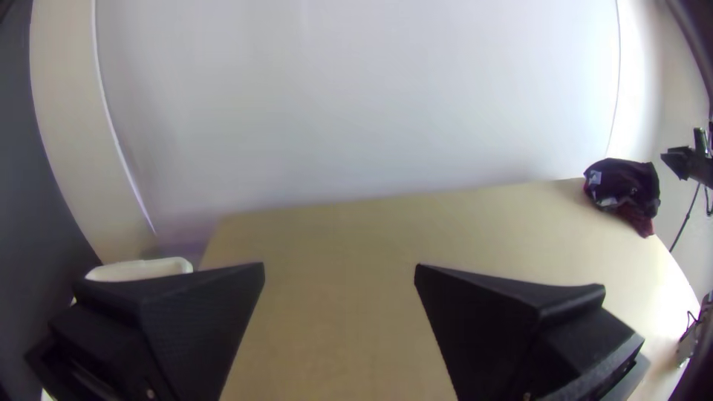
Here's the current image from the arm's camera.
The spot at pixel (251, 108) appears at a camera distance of 53.6cm.
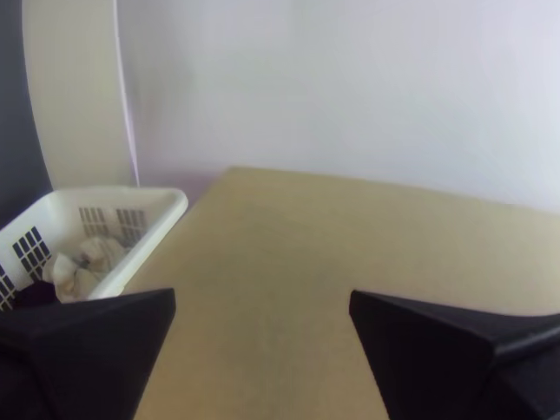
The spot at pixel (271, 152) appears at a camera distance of 70.7cm.
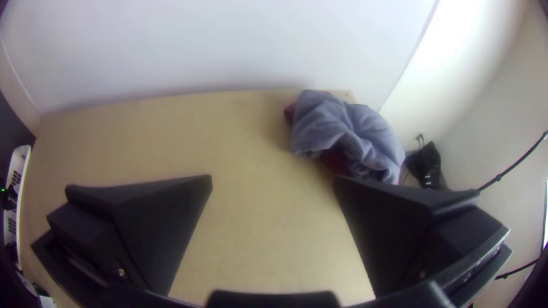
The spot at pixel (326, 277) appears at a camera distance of 25.8cm.
